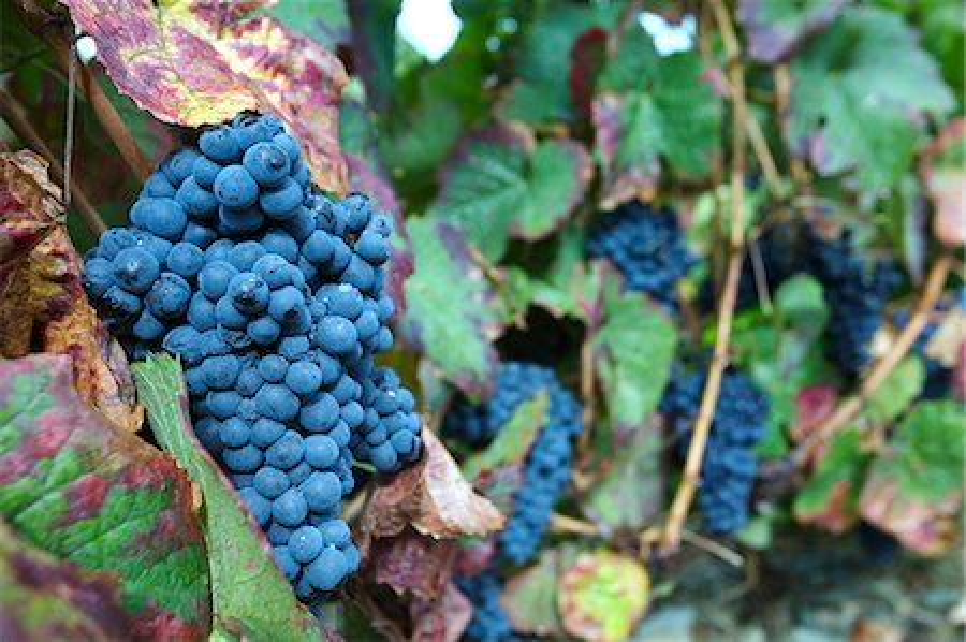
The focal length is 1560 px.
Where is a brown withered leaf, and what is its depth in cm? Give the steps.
Pixel: (430, 501)
Edge pixels: (370, 503), (488, 501)
Apparent size = √((488 − 370)² + (503 − 501)²) = 118 px
Real size ≈ 5.0 cm
Distance = focal length × real size / apparent size = 1560 × 5.0 / 118 = 66.1 cm
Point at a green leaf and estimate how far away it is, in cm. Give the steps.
Pixel: (864, 97)
Edge pixels: (859, 190), (879, 9)
Apparent size = √((879 − 859)² + (190 − 9)²) = 182 px
Real size ≈ 12.9 cm
Distance = focal length × real size / apparent size = 1560 × 12.9 / 182 = 110.6 cm
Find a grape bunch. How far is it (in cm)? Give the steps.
Pixel: (267, 329)
Edge pixels: (202, 136), (353, 570)
Apparent size = √((353 − 202)² + (570 − 136)²) = 460 px
Real size ≈ 17.1 cm
Distance = focal length × real size / apparent size = 1560 × 17.1 / 460 = 58.0 cm
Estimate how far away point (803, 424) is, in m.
1.178
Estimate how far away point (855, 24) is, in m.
1.125
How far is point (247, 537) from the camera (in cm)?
55.0
